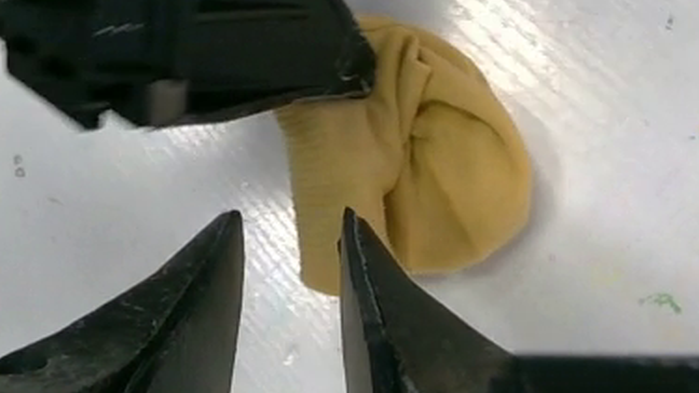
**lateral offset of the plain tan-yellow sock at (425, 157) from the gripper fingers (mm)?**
Right: 37 millimeters

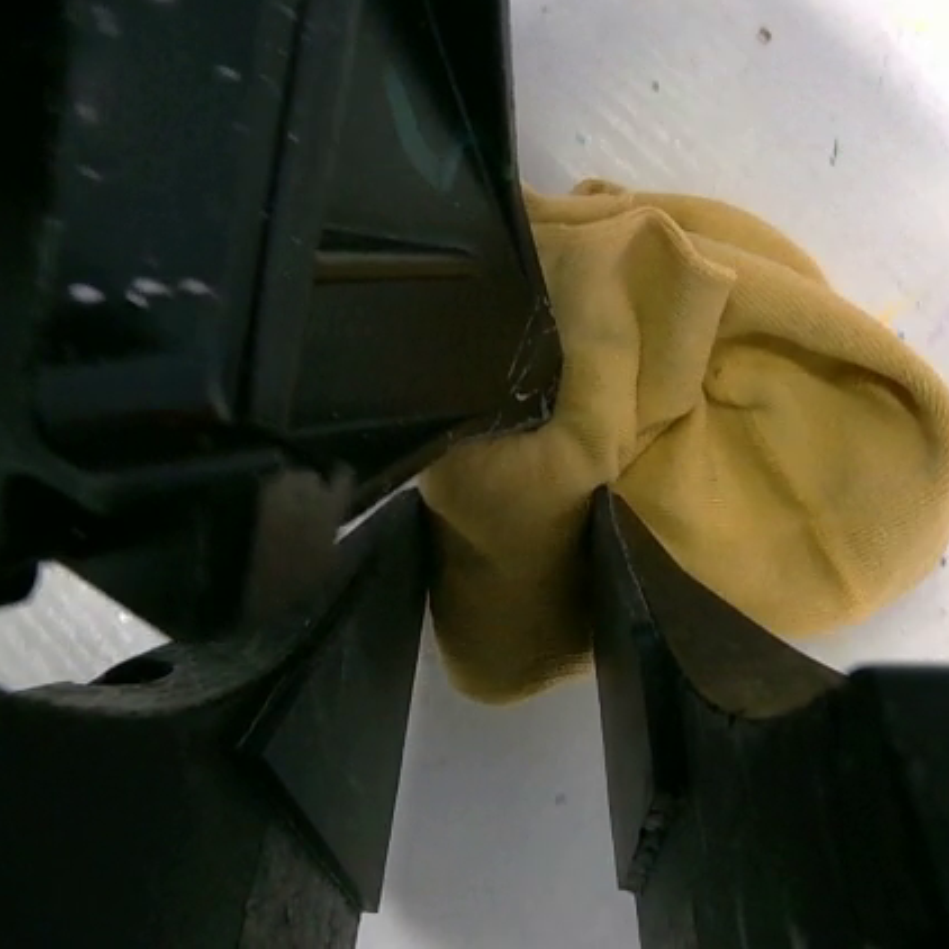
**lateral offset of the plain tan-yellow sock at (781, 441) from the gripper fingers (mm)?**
Right: 45 millimeters

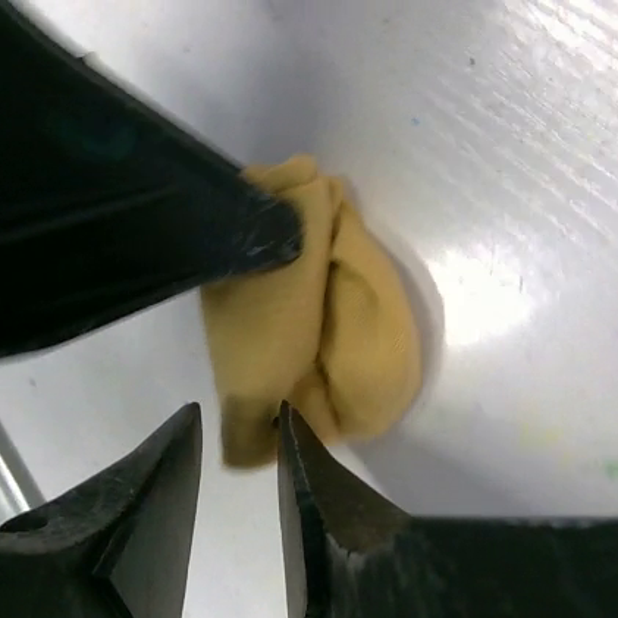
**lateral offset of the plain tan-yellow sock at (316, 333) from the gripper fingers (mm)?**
Right: 20 millimeters

